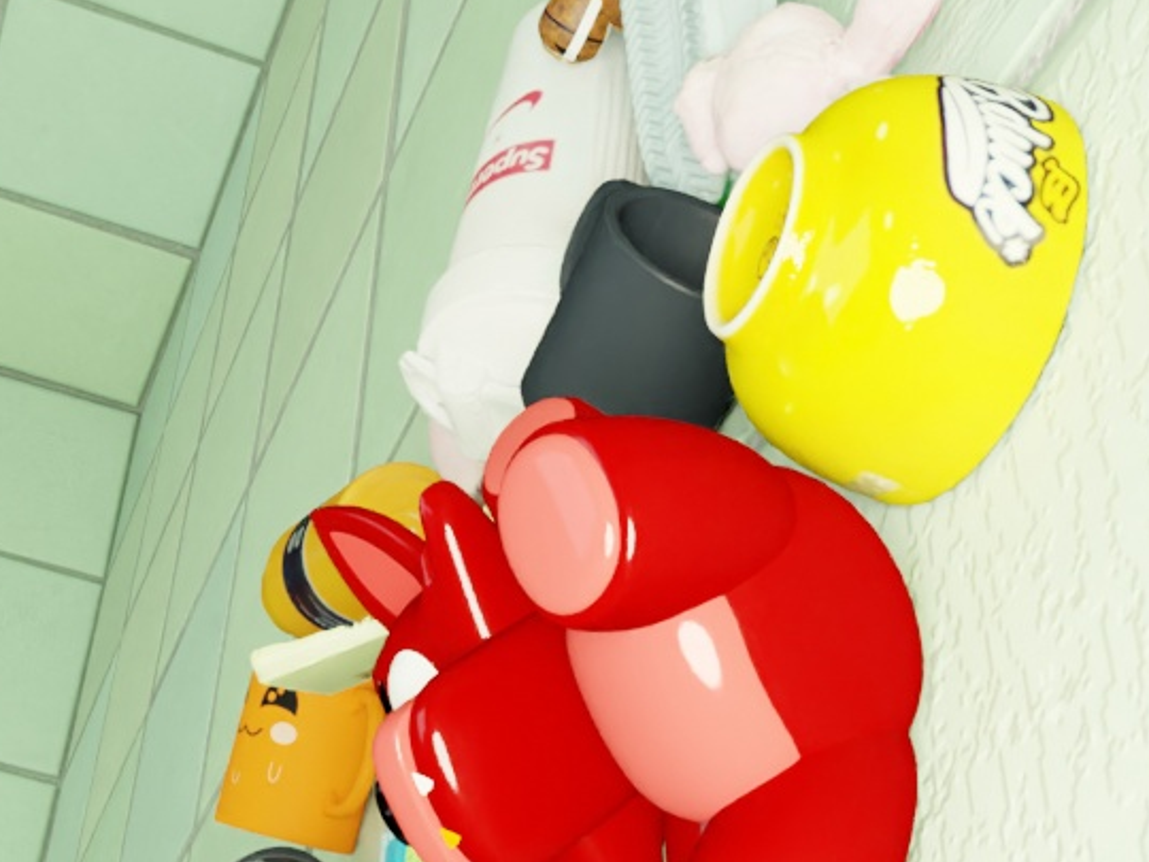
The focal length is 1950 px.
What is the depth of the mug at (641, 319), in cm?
69.4
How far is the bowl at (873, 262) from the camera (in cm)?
53.4
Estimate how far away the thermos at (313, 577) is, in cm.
107.8
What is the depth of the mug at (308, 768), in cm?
104.1
